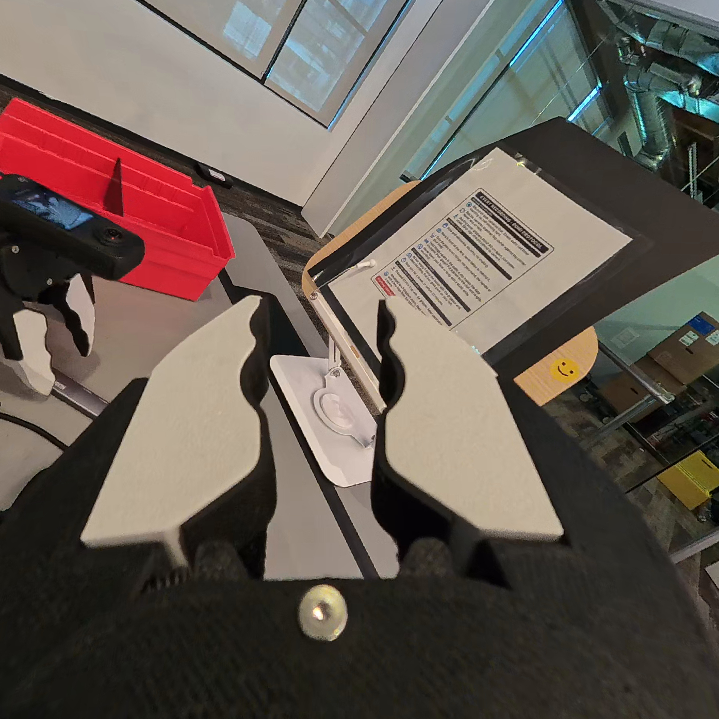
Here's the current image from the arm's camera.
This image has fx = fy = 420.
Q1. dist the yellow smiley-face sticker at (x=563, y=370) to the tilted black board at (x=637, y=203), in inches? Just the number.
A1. 9.2

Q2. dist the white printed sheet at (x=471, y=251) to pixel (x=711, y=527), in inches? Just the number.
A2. 231.0

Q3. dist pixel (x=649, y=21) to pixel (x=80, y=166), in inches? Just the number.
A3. 163.2

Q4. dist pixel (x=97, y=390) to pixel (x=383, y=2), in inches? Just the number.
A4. 142.6

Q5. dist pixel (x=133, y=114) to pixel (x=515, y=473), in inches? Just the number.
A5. 128.2

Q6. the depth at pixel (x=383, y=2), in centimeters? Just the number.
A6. 282.6

